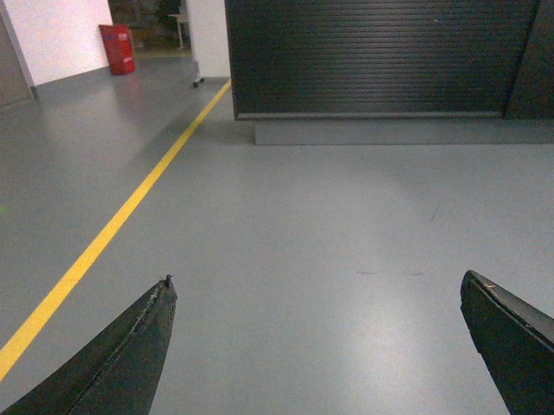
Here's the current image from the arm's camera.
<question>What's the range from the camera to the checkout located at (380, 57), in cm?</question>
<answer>It's roughly 166.5 centimeters from the lens.</answer>
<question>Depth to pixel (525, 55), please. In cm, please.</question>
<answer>Roughly 159.8 centimeters.</answer>
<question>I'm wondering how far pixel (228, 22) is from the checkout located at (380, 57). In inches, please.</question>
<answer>It comes to 29.4 inches.</answer>
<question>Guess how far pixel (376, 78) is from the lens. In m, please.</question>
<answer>Its depth is about 1.713 meters.</answer>
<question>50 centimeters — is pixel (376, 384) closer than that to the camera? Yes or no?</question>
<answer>No</answer>
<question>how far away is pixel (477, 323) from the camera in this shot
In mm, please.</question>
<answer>That's 91 millimeters.</answer>
